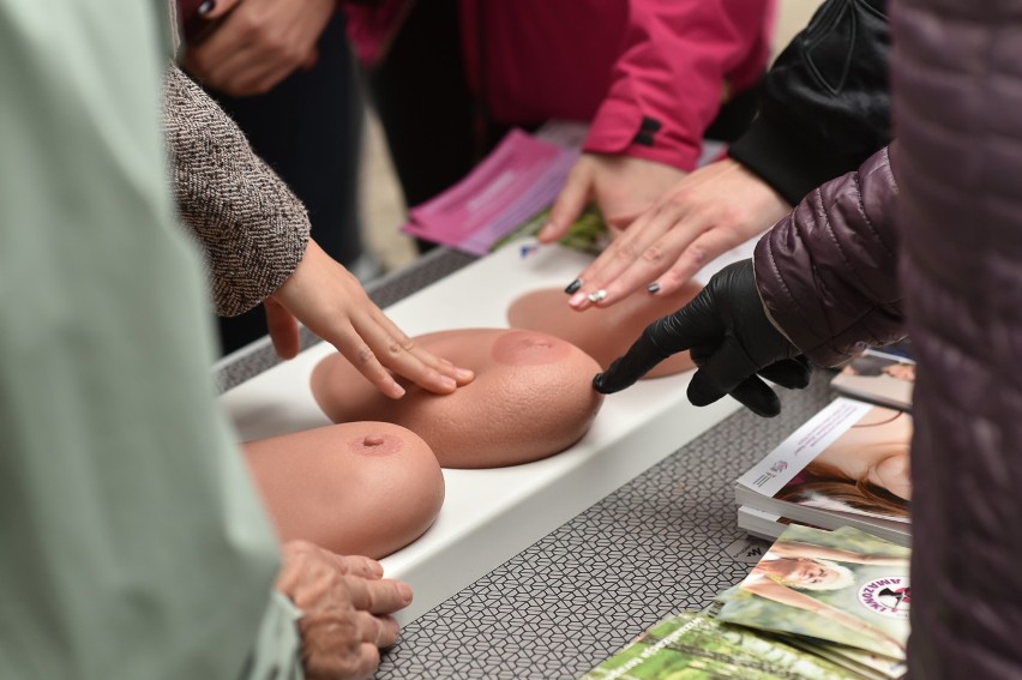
How much distance separates the camera from the spot at (x=378, y=517) (m)?
Answer: 1.22
How far into the scene is the black latex glove, counting from the camera (m)?
Answer: 1.34
Tell me how far into the scene the silicone breast model at pixel (x=490, y=405) sits, measured from the camera. Answer in m.
Answer: 1.34
From where this photo was taken, how far away is the tweed sleeve at pixel (x=230, y=200) (m)?
Answer: 1.25
What is the distance between the camera and the white display tray (m)?
Answer: 1.31
Tell me the distance between the white display tray at pixel (x=493, y=493) and the magazine with woman's photo at pixel (x=828, y=590). Answer in m.
Answer: 0.26
What's the 3D distance the tweed sleeve at pixel (x=230, y=200) to the black latex glove at pixel (x=717, y=347) (m)?
Answer: 0.37
